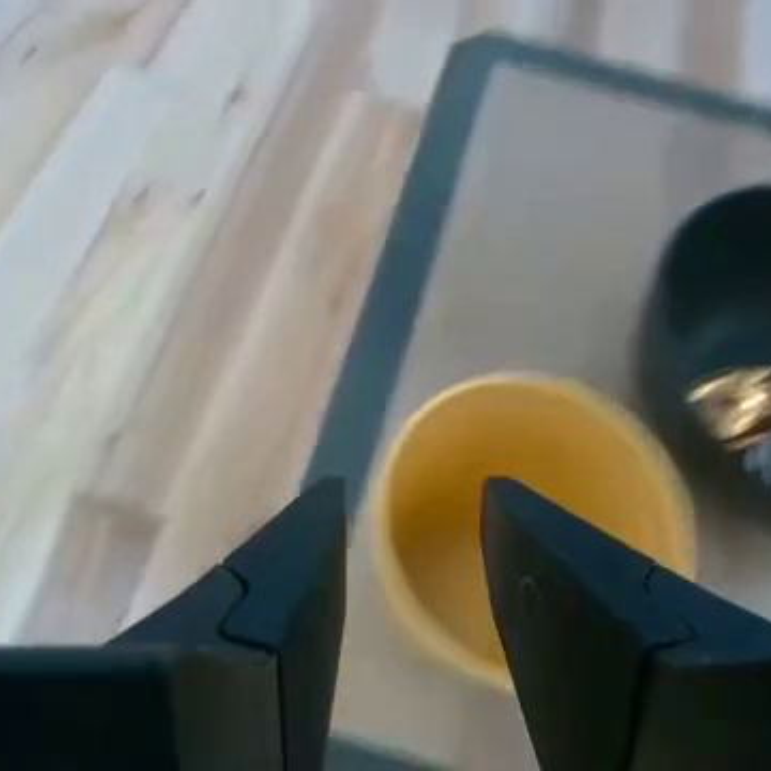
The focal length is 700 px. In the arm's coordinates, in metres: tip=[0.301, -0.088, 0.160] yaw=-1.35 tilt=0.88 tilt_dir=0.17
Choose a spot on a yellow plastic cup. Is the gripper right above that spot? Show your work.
Yellow plastic cup: pixel (525, 427)
Going straight down, the gripper lands at: (353, 677)
Gap right in the image ≈ 0.048 m
Gap up in the image ≈ 0.061 m
Image right, in the arm's axes = (cos(yaw), sin(yaw)) = (cos(-1.35), sin(-1.35)) = (0.219, -0.976)
Image up, in the arm's axes = (-sin(yaw), cos(yaw)) = (0.976, 0.219)
Move = gap right * image right + gap up * image up = 0.048 * (0.219, -0.976) + 0.061 * (0.976, 0.219) = (0.070, -0.033) m
Target = tip + move = (0.301, -0.088) + (0.070, -0.033) = (0.371, -0.121) m
Distance to move = sqrt(0.070^2 + (-0.033)^2) = 0.077 m
Lined up (within 0.02 m)? 0.077 >= 0.02, so no
